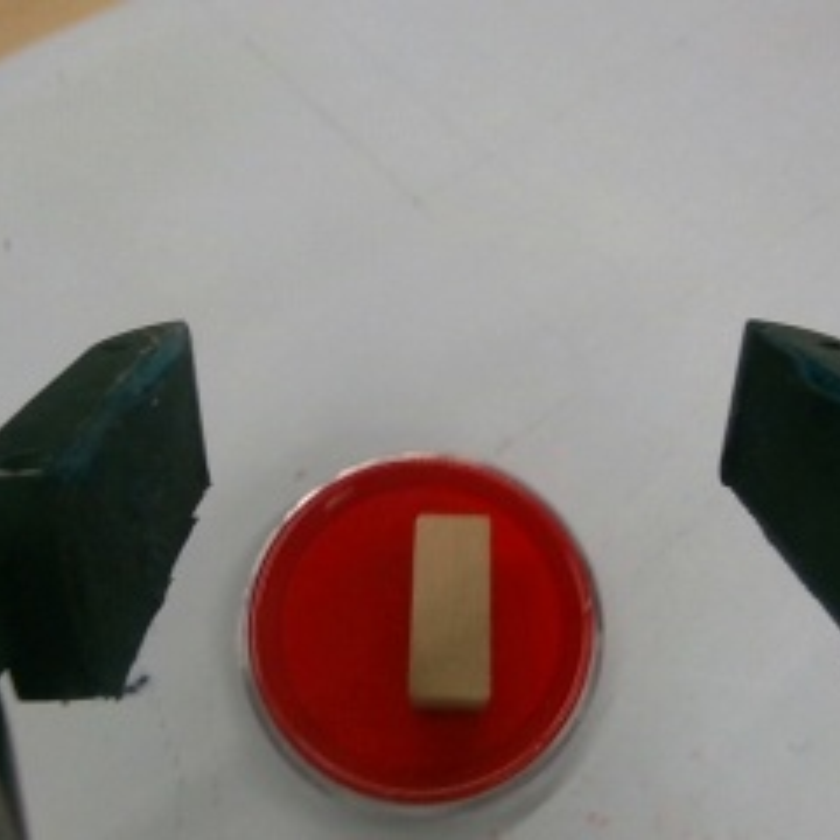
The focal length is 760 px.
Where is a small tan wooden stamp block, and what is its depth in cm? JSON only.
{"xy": [449, 607], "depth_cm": 14.6}
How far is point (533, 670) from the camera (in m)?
0.16
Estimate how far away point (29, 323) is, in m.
0.22
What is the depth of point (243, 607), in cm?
16.9
